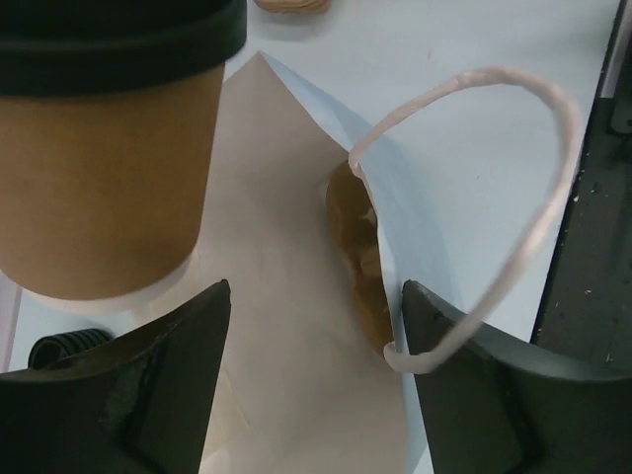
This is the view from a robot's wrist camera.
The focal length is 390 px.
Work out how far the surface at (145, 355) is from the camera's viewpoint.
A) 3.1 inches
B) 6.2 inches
A)
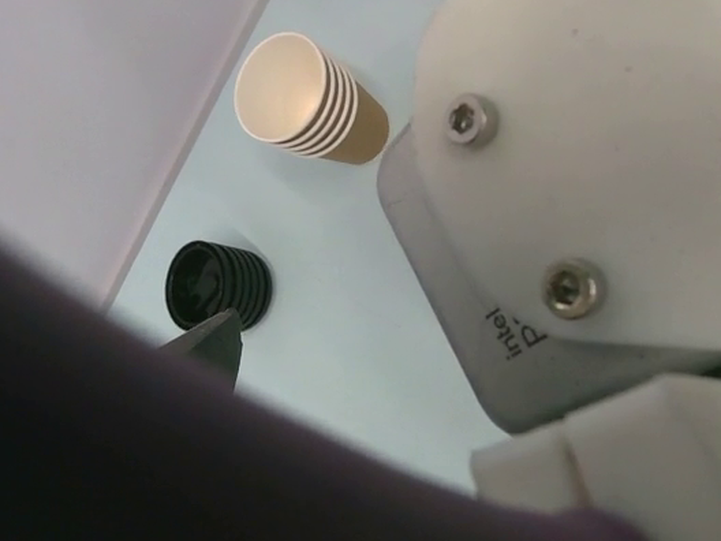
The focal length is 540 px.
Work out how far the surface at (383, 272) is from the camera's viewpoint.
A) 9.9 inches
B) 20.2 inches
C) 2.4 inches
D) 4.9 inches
B)
